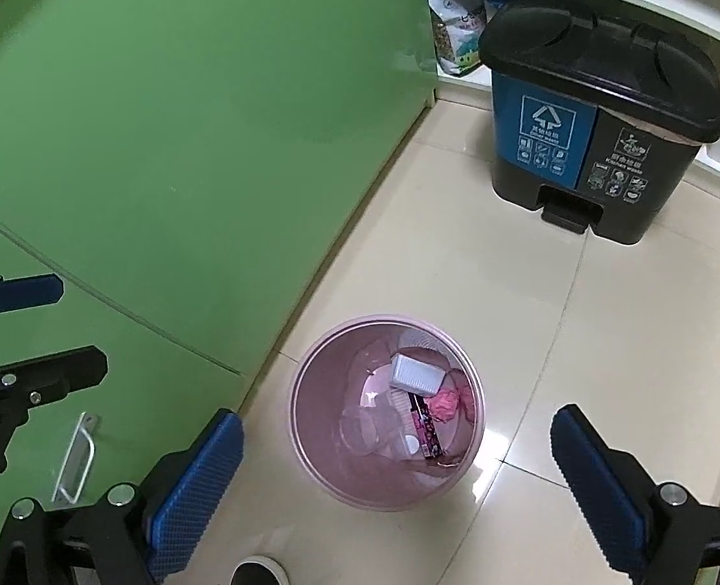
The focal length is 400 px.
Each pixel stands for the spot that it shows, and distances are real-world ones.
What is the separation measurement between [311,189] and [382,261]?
8.86 inches

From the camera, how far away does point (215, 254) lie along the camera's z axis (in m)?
0.513

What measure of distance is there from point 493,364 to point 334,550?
43.4 centimetres

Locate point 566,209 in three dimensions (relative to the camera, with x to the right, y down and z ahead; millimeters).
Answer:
(411, -171, 714)

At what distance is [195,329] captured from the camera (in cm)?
52.9

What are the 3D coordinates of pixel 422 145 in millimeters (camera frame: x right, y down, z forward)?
(147, -359, 916)

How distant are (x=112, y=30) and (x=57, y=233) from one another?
0.193 metres

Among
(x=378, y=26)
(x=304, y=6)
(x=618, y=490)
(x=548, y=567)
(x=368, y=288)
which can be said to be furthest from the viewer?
(x=368, y=288)

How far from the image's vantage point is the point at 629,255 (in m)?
0.675

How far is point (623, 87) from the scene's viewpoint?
40.4cm

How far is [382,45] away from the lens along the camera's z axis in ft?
2.100

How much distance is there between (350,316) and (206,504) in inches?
26.87

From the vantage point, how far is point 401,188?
2.857ft

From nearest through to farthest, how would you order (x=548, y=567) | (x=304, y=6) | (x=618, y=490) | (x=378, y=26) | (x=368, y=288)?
(x=618, y=490) < (x=304, y=6) < (x=548, y=567) < (x=378, y=26) < (x=368, y=288)

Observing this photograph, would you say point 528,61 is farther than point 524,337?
No

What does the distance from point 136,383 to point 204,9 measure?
45.1cm

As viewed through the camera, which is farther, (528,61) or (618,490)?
(528,61)

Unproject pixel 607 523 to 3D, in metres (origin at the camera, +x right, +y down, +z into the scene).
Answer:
(0.055, 0.052, 0.066)

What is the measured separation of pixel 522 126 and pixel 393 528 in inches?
27.96

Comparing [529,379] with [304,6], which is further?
[529,379]

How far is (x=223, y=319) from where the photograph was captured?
1.896 ft

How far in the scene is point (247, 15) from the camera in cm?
37.6

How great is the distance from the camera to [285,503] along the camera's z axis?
642mm
